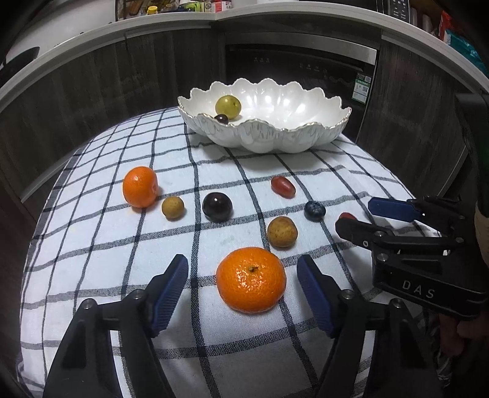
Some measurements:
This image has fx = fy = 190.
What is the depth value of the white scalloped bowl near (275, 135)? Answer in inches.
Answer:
Roughly 7.6in.
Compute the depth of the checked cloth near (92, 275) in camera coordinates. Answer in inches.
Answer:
Roughly 5.1in.
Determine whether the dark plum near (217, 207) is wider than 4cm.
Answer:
No.
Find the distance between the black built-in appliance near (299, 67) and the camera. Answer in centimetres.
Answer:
Roughly 45.3cm.
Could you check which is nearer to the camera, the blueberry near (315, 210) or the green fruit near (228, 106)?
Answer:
The blueberry.
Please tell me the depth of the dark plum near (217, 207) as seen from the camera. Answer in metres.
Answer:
Roughly 0.168m.
